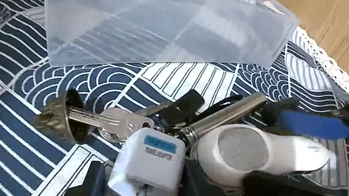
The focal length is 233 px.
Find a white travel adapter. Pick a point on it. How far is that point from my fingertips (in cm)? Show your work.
Where the fingertips would meet: pixel (144, 169), depth ≈ 13.1 cm
White travel adapter: pixel (148, 168), depth ≈ 10.0 cm
Forward = object depth − fingertip depth = 10.0 − 13.1 = -3.1 cm
Right of the fingertips ≈ 0.2 cm
Down from the fingertips ≈ -0.9 cm
Total distance = √(forward² + right² + down²) = √((-3.1)² + 0.2² + (-0.9)²) = 3.2 cm
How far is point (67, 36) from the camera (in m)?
0.155
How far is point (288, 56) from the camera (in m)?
0.303
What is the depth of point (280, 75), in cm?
25.7
